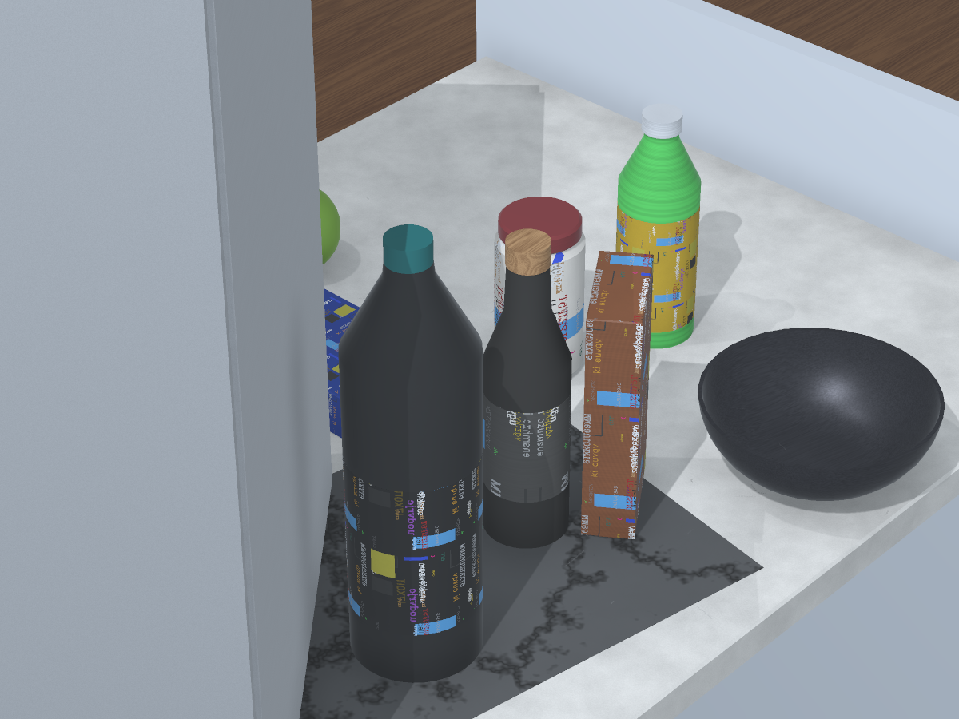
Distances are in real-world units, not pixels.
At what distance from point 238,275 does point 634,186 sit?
0.672m

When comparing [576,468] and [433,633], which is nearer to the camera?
[433,633]

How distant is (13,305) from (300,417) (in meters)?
0.365

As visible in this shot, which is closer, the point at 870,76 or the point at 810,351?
the point at 810,351

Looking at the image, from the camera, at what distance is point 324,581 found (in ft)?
5.830

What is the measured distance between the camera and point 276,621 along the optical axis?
4.977ft

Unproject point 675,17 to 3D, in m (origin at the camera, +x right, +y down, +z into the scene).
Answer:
(0.165, -0.289, 2.209)

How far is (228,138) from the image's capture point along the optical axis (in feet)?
4.155

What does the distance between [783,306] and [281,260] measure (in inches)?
25.48

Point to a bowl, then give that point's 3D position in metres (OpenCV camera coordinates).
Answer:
(820, 411), at (0.250, 0.038, 1.921)

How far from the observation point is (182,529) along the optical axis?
53.95 inches

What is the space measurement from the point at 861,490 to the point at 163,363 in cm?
65.6

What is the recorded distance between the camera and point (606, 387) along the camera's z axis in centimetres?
174.3

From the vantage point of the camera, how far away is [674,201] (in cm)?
193.2

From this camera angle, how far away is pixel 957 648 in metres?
2.298

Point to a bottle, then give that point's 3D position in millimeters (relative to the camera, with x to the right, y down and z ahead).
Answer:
(662, 220), at (136, -103, 1940)

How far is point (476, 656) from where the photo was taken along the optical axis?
5.616ft

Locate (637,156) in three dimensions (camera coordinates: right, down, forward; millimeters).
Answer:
(117, -150, 1937)

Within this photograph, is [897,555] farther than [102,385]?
Yes
